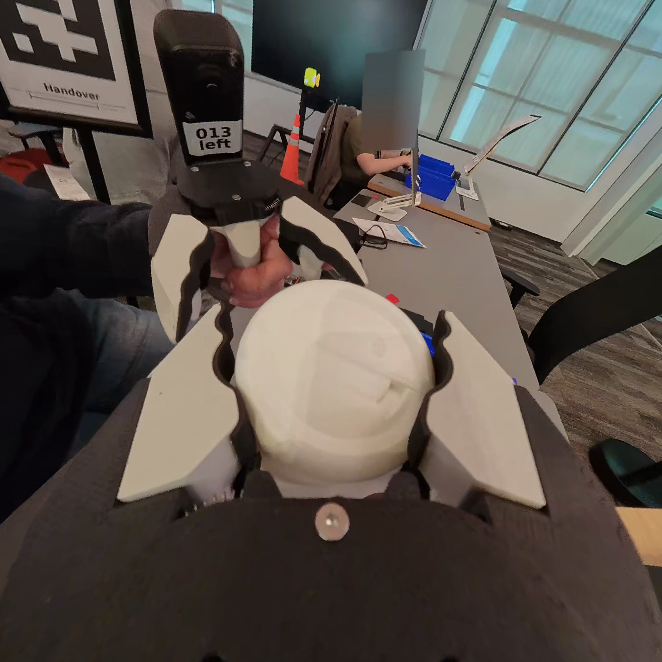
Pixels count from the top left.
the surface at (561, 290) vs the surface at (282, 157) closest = surface at (561, 290)
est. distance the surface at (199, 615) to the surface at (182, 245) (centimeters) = 18.4
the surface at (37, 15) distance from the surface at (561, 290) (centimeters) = 404.3
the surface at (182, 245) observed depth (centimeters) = 17.8
